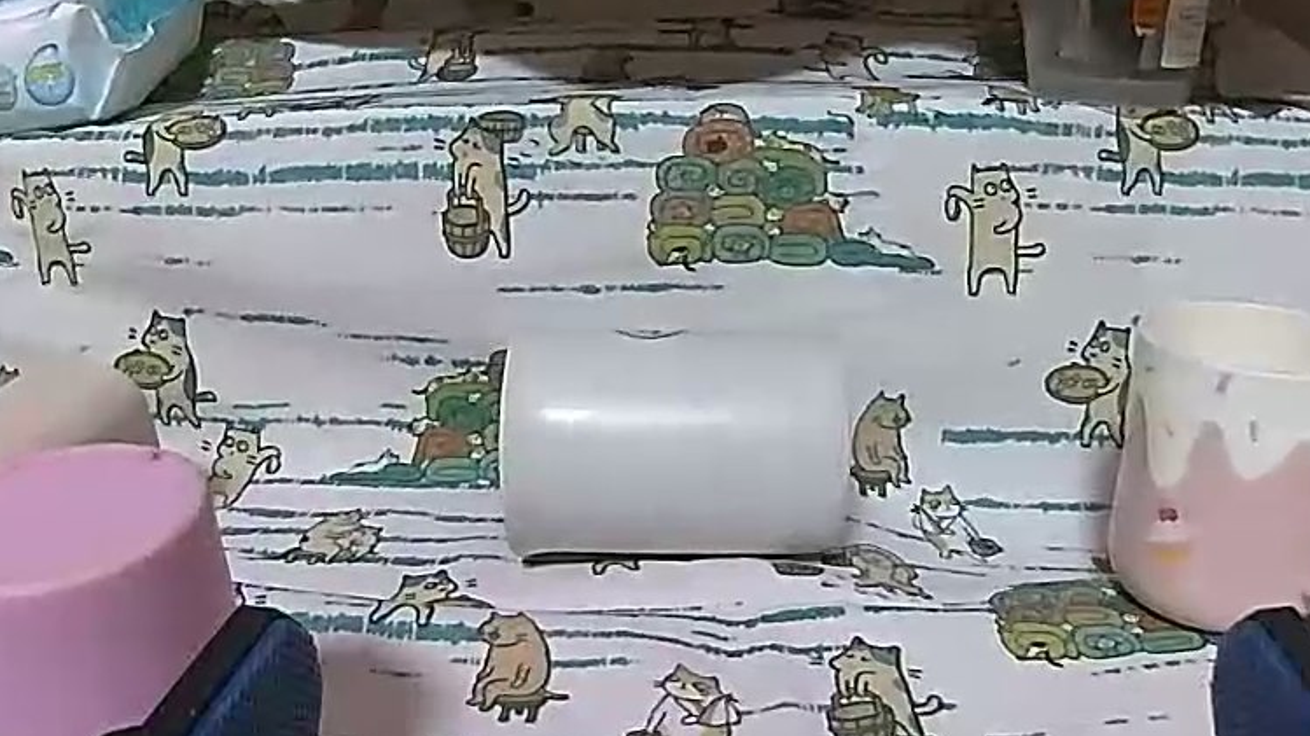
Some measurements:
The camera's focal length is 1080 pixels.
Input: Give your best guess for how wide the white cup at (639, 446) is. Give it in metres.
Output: 0.072 m
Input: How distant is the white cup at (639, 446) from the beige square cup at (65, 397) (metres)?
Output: 0.202 m
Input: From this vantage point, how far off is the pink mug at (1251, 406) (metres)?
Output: 0.291 m
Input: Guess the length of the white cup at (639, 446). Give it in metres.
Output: 0.110 m
